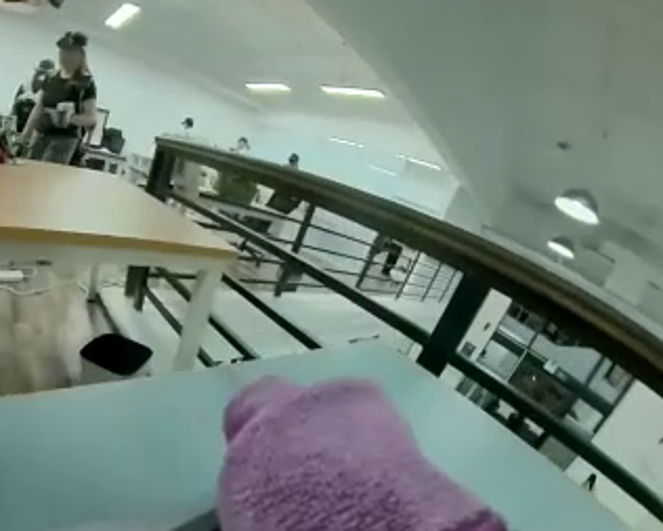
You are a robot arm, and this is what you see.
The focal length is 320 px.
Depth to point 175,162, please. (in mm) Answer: 1411
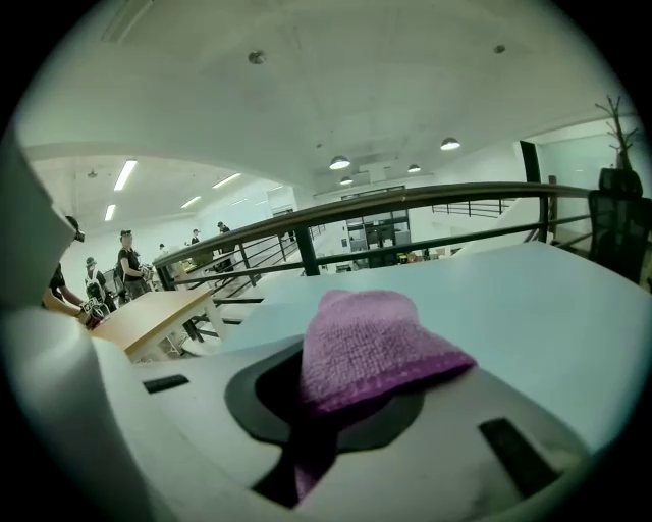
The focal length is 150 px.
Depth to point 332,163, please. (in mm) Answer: 3294
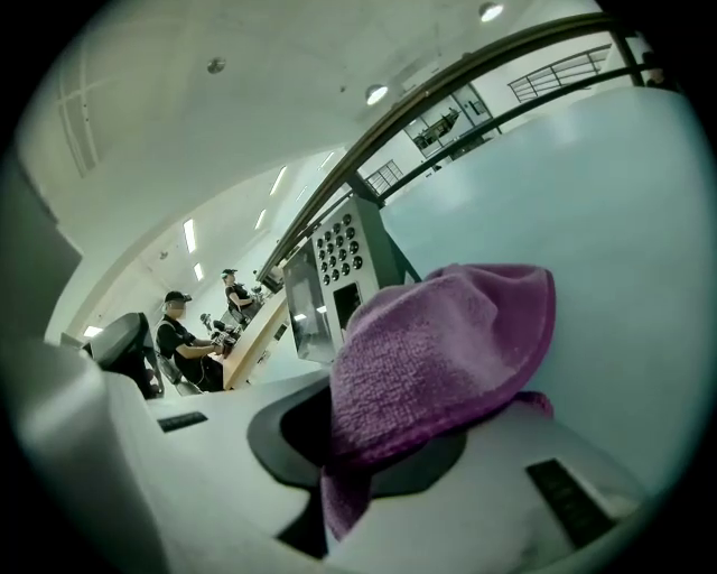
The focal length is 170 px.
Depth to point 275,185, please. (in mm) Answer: 4388
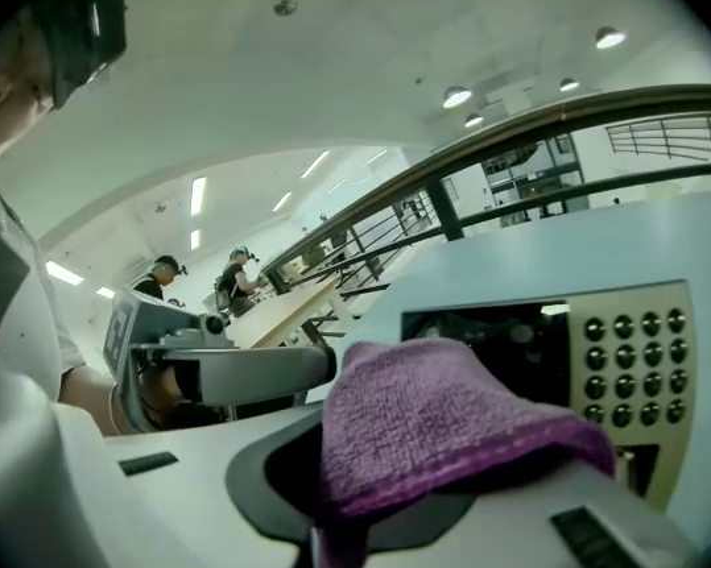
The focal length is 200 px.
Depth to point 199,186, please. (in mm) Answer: 2641
